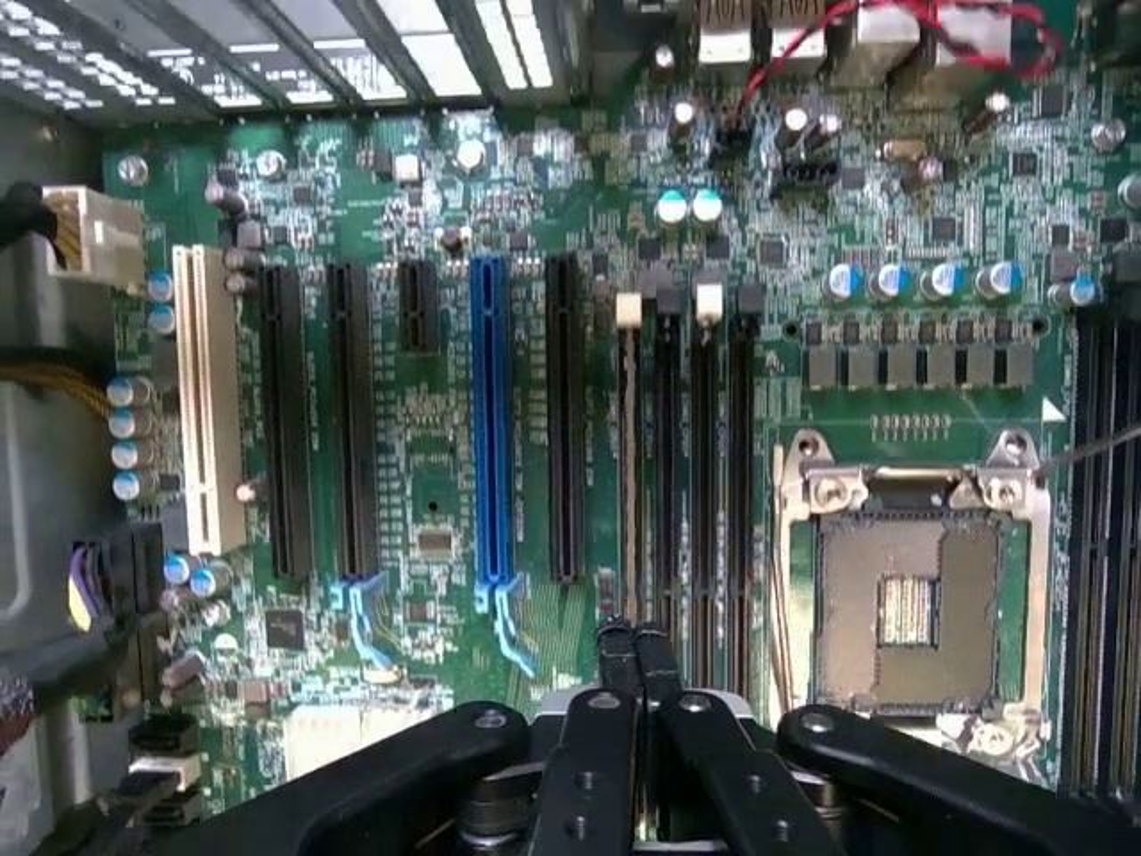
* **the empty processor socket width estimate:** 48 mm
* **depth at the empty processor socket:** 196 mm
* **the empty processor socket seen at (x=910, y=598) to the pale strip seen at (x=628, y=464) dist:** 88 mm
